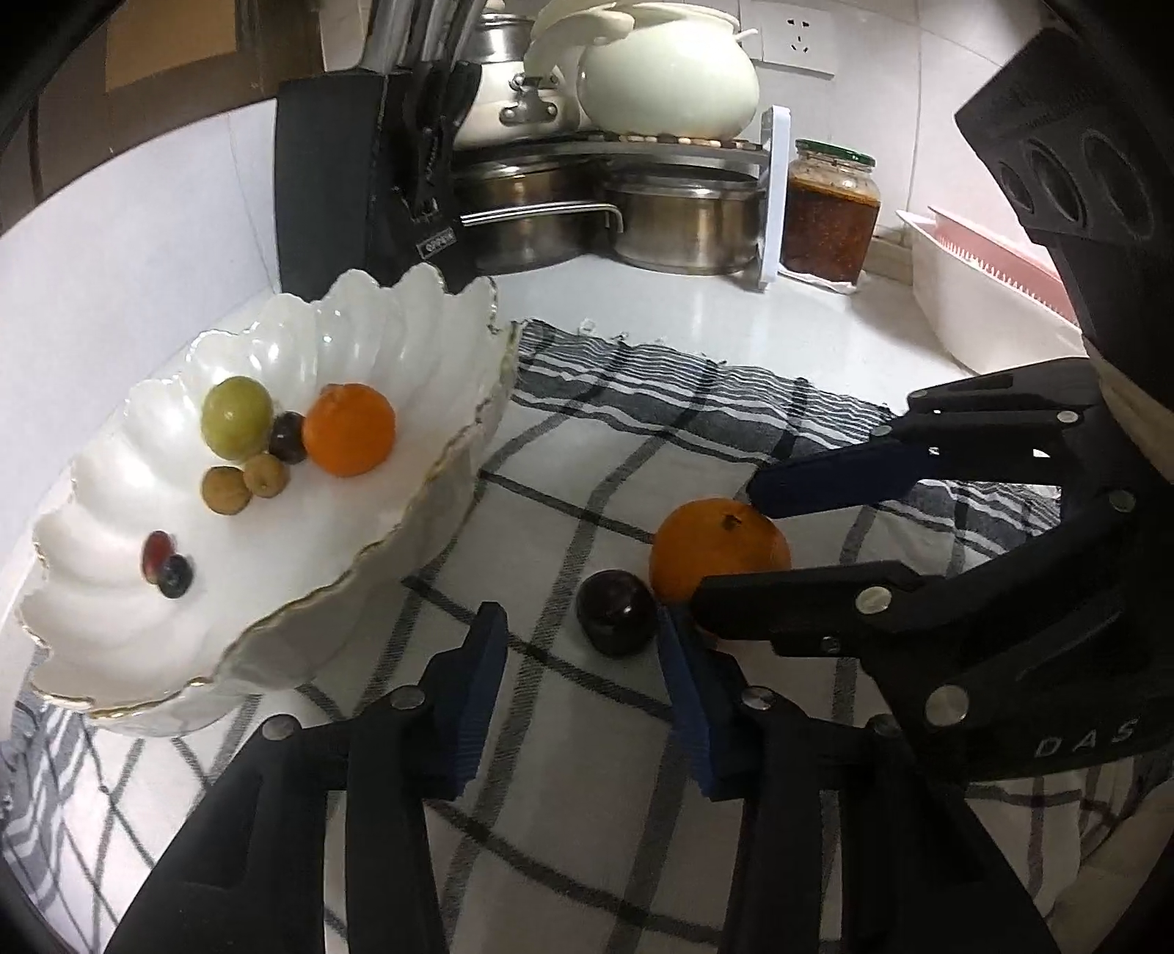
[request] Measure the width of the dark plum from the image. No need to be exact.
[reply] Approximately 24 mm
